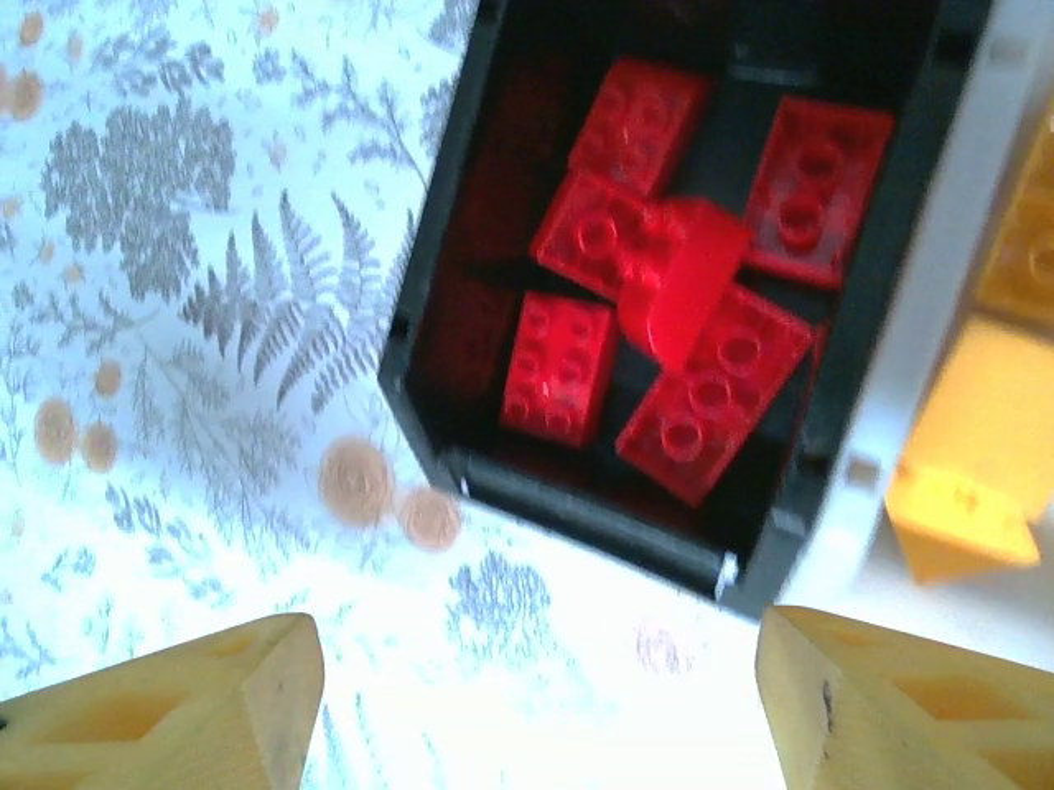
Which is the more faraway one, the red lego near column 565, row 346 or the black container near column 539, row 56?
red lego

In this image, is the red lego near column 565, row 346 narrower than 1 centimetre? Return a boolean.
False

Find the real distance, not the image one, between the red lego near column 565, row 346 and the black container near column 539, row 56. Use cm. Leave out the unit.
9.0

